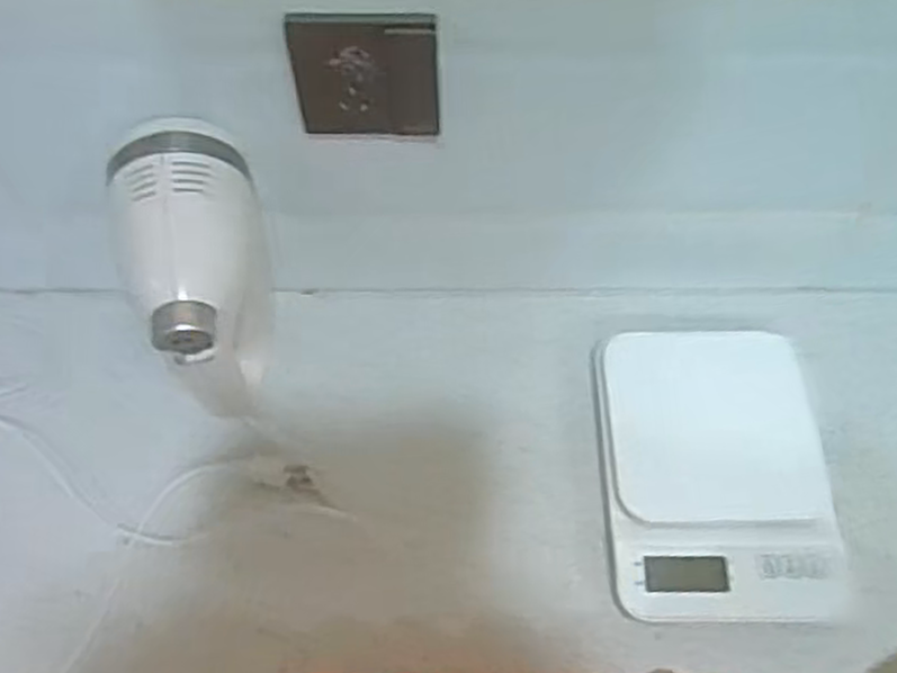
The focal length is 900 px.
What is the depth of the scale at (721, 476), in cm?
61.1
